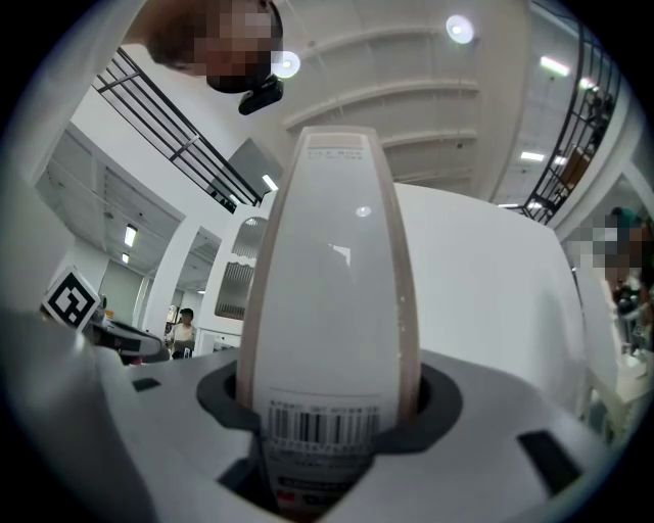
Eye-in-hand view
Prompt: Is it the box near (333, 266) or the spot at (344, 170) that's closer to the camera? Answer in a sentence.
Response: The box near (333, 266) is the nearer one.

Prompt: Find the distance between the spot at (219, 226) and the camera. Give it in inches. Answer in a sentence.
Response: Its depth is about 70.4 inches.

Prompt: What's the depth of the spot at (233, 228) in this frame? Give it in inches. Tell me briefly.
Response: About 27.4 inches.

